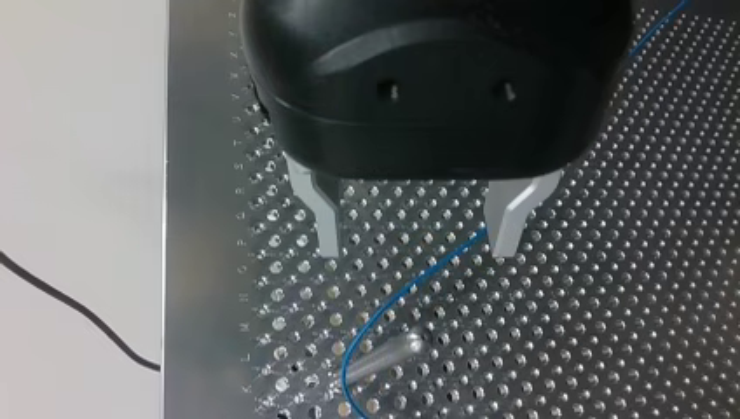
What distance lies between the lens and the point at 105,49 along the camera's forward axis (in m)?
0.840

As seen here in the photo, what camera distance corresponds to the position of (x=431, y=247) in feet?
1.360

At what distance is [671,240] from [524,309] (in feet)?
0.582

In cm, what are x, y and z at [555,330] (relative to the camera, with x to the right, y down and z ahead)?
(14.4, 8.4, 42.7)

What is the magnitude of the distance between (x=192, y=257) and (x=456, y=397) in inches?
8.26

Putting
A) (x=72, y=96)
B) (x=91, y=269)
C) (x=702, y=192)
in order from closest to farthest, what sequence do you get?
(x=702, y=192) < (x=91, y=269) < (x=72, y=96)

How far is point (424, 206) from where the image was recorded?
0.427 meters

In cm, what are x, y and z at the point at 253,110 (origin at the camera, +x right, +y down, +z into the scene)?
(-9.5, -9.0, 41.5)

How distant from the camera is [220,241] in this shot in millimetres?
371

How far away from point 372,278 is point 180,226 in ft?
0.462

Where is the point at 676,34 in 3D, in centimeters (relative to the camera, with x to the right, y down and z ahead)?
(34.1, -21.8, 60.4)

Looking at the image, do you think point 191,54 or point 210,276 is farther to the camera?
point 191,54

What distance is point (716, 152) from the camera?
551 mm

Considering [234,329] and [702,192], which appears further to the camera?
[702,192]

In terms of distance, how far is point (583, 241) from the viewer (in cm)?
46.0

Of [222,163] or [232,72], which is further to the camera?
[232,72]

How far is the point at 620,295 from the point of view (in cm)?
45.0

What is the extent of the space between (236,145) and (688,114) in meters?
0.466

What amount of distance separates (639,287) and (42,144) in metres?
0.790

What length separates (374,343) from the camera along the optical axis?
37.5 cm

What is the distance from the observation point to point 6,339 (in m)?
0.596

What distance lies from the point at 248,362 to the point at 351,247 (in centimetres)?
10.9

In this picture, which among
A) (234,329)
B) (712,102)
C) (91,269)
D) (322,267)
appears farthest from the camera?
(91,269)
